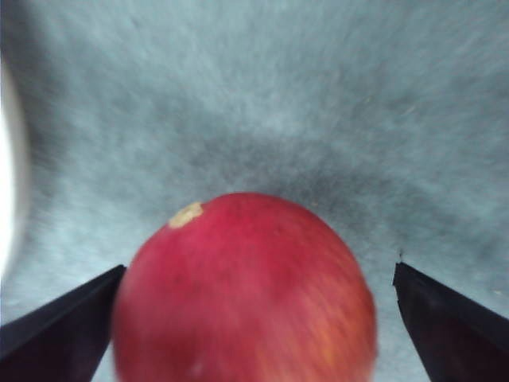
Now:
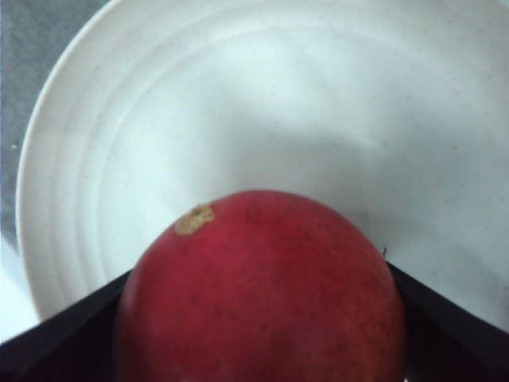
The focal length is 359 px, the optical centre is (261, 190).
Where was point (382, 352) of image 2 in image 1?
on the gripper
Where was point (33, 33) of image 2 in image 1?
out of view
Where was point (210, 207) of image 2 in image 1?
moved
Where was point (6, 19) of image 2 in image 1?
out of view
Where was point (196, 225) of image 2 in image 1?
moved
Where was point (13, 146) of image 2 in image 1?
out of view
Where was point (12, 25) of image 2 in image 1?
out of view
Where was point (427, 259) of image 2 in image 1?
out of view
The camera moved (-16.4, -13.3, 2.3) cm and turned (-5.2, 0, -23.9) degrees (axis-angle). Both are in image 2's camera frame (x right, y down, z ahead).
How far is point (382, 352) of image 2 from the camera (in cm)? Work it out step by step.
Match in image 1: it moves with the camera, so can't triangulate
Depth ≈ 7.5 cm
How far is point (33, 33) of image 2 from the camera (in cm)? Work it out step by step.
Match in image 1: out of view, so can't triangulate
Depth ≈ 14.7 cm
